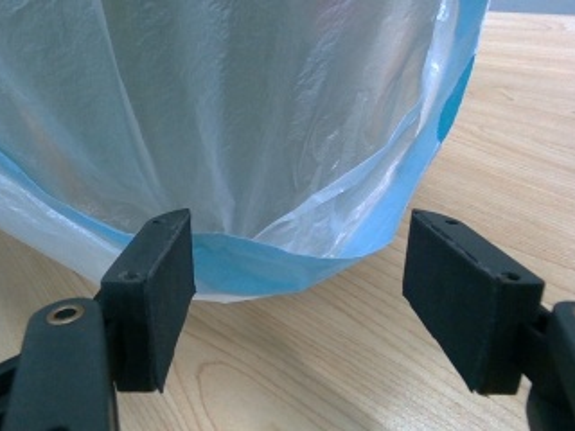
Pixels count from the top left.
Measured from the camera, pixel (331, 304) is 172 mm away.
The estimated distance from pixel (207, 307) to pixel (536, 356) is 134 mm.
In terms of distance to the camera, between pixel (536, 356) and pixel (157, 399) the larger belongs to pixel (157, 399).
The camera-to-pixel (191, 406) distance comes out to 143 mm.
